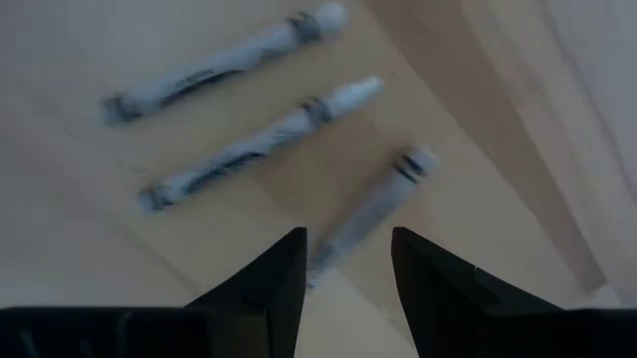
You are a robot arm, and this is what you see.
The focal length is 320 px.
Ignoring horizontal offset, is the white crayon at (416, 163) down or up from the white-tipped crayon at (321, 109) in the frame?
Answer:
Down
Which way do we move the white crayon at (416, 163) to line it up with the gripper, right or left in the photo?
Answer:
Left
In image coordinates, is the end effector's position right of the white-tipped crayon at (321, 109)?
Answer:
Yes
